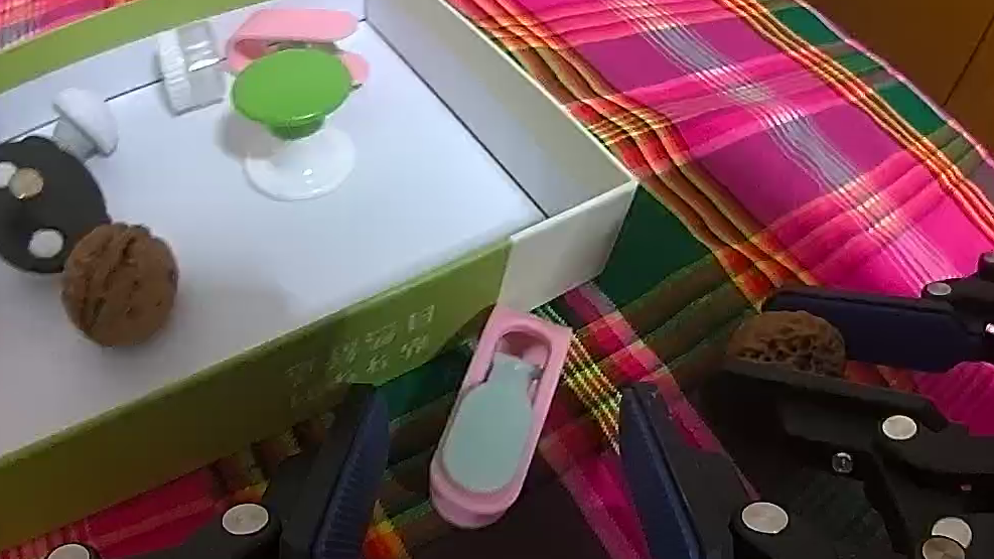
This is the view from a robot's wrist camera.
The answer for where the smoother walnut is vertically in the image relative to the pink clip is up.
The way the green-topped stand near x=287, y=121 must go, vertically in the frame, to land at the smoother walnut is down.
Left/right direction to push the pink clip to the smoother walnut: left.
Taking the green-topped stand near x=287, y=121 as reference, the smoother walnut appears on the left side in the photo.
